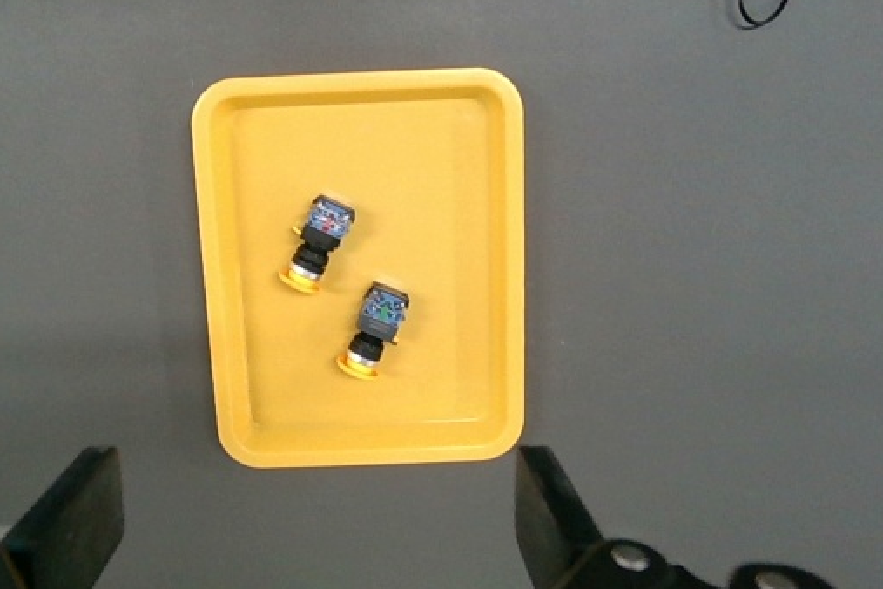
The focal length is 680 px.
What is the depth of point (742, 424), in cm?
60.5
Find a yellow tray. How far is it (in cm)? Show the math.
Pixel: (417, 147)
Endpoints: (355, 74), (370, 463)
Apparent size = sqrt((370 - 355)^2 + (463 - 74)^2) = 389 px
Real size ≈ 33.1 cm
Depth = focal length * real size / apparent size = 680 * 33.1 / 389 = 57.9 cm
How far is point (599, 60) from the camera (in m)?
0.554
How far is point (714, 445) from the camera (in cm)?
60.8
